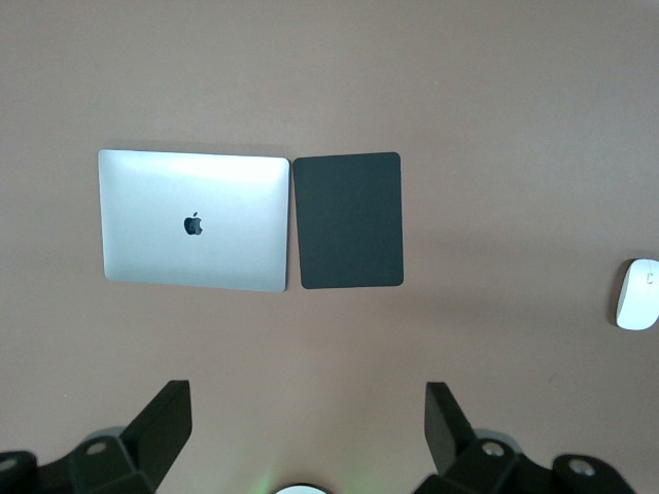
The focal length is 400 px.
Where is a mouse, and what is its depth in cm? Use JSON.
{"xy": [639, 293], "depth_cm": 59.5}
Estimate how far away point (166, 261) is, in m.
0.648
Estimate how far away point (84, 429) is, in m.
0.720
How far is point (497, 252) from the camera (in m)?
0.622
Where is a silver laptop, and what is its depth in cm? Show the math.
Pixel: (196, 220)
Opposite edges: (101, 216), (286, 225)
Size in the image = √((286 − 101)² + (225 − 216)²) = 185 px
True size ≈ 30.4 cm
Depth = focal length × true size ÷ size in the image = 400 × 30.4 ÷ 185 = 65.7 cm
